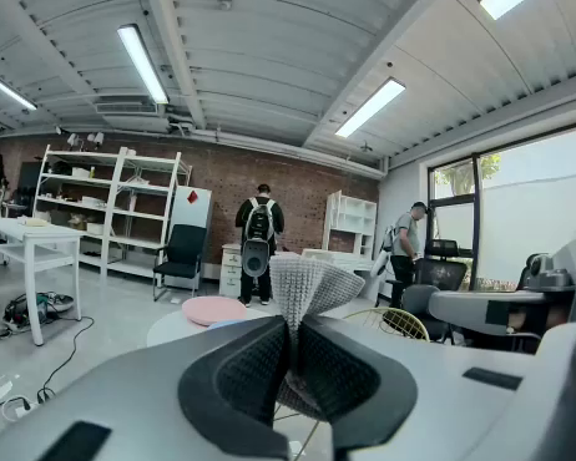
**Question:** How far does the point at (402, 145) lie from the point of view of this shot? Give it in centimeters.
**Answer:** 293.2 centimeters.

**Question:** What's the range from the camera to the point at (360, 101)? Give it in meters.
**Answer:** The depth is 2.115 meters.

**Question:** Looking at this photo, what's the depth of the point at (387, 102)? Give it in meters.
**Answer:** 1.644 meters.

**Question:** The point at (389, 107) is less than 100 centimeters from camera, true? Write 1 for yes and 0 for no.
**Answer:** 0

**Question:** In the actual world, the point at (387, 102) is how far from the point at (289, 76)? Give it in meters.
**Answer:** My estimate is 1.188 meters.

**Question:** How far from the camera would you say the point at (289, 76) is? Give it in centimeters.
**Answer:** Maybe 189.3 centimeters.

